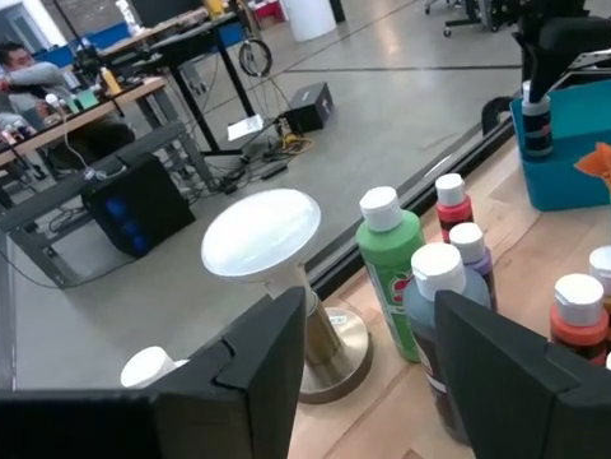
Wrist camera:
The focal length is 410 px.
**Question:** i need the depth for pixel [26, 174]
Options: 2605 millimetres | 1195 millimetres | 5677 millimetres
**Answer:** 2605 millimetres

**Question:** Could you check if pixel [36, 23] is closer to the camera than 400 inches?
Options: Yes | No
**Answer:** Yes

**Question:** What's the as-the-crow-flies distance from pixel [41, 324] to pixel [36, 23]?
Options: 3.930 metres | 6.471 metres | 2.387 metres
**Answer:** 3.930 metres

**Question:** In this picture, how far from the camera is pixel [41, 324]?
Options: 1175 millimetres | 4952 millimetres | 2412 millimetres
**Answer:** 2412 millimetres

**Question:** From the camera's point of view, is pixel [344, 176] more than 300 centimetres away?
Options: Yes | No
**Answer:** No

